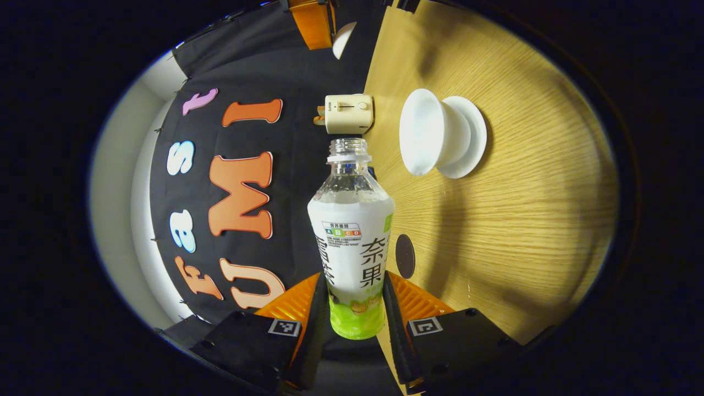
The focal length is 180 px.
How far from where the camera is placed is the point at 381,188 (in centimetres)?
10.4

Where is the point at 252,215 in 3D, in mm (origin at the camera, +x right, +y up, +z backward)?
(-376, -61, -590)

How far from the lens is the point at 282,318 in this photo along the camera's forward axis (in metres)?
0.07

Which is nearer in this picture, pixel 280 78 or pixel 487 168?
pixel 487 168

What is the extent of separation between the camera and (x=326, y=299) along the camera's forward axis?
0.11 m

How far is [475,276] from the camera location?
0.381 ft

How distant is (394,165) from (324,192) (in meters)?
0.28

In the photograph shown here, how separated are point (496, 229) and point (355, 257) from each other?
0.365ft

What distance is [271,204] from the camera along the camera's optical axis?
0.60 meters

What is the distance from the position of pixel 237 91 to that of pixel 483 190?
0.93m

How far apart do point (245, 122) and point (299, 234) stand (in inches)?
23.59

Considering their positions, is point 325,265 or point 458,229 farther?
point 458,229

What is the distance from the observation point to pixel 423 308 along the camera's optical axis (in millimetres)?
83

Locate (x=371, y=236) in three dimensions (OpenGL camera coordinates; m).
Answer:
(0.011, -0.022, -0.094)

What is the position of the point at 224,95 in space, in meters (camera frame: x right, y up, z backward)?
(-0.609, 0.572, -0.513)

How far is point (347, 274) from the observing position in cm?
10.1

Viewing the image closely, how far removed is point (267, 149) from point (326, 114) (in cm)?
30.9

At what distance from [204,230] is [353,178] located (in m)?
0.82

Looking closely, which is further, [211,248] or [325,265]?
[211,248]

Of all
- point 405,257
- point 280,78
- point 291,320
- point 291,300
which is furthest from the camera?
point 280,78

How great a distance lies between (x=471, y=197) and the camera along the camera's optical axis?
135 mm

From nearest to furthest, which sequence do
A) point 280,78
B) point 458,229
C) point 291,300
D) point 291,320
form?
point 291,320 → point 291,300 → point 458,229 → point 280,78

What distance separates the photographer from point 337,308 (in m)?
0.12
